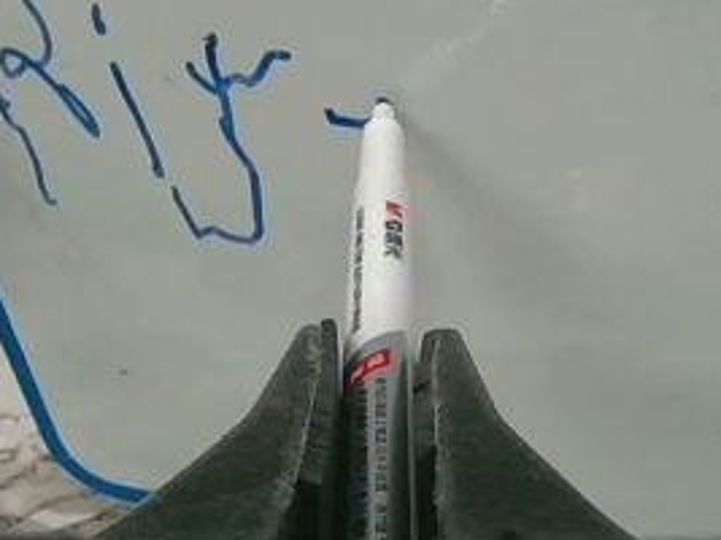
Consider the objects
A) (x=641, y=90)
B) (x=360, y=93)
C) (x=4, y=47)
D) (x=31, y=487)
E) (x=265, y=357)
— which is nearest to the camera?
(x=641, y=90)

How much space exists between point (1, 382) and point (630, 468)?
0.768 feet

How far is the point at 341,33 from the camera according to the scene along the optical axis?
199 mm

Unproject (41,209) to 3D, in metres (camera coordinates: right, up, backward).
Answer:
(-0.077, 0.015, -0.261)

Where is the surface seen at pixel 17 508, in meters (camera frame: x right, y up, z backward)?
(-0.110, -0.077, -0.354)

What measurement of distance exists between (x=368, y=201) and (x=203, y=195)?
78 mm

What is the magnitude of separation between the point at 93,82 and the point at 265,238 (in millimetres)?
50

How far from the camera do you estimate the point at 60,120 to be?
9.45 inches

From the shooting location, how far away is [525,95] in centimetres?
19.2

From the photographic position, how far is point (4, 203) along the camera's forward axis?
0.265 metres

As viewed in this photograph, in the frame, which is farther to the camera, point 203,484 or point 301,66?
point 301,66

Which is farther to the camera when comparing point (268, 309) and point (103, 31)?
point (268, 309)

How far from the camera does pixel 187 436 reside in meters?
0.296

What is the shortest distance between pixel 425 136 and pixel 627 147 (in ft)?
0.130

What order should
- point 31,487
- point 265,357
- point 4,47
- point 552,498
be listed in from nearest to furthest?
point 552,498, point 4,47, point 265,357, point 31,487

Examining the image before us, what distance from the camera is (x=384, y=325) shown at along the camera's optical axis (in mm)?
143

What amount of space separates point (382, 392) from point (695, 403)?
0.386 feet

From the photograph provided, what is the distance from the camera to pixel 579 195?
0.200 m

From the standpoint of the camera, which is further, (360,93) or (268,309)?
(268,309)

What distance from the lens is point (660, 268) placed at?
0.204 meters

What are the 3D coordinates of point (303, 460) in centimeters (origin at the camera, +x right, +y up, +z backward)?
(-0.5, -1.8, -10.0)

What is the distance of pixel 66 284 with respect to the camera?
27.5cm
